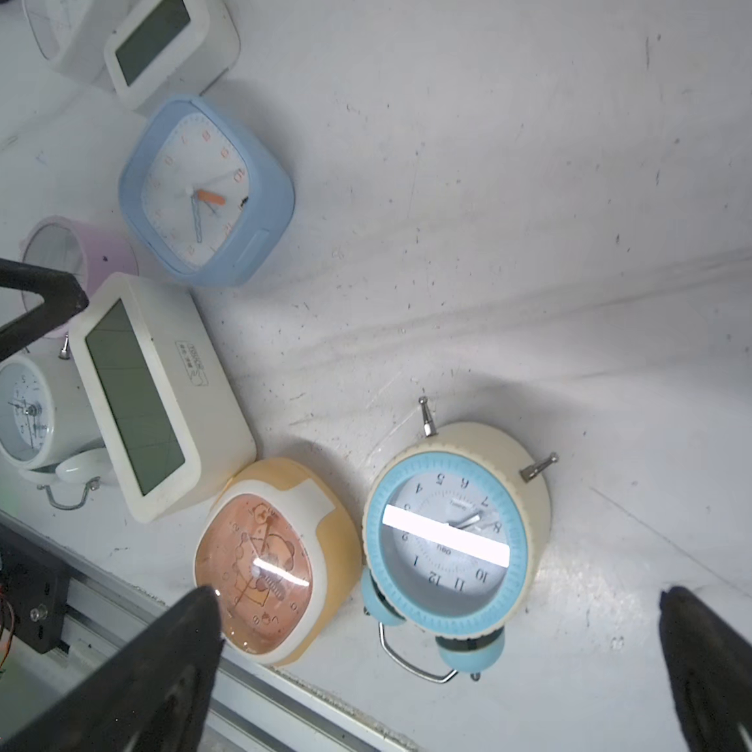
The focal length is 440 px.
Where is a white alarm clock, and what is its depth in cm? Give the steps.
Pixel: (167, 413)
Endpoints: (107, 279), (202, 500)
Size in the image = √((202 − 107)² + (500 − 279)²) = 241 px
Physical size ≈ 14.4 cm
Distance = focal length × physical size ÷ size in the image = 440 × 14.4 ÷ 241 = 26.3 cm
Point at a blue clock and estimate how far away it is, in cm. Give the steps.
Pixel: (206, 195)
Endpoints: (133, 151), (274, 245)
Size in the image = √((274 − 133)² + (245 − 151)²) = 169 px
Physical size ≈ 10.3 cm
Distance = focal length × physical size ÷ size in the image = 440 × 10.3 ÷ 169 = 26.8 cm
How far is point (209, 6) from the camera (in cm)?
28.3
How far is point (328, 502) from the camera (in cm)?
25.2
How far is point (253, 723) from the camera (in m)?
0.289
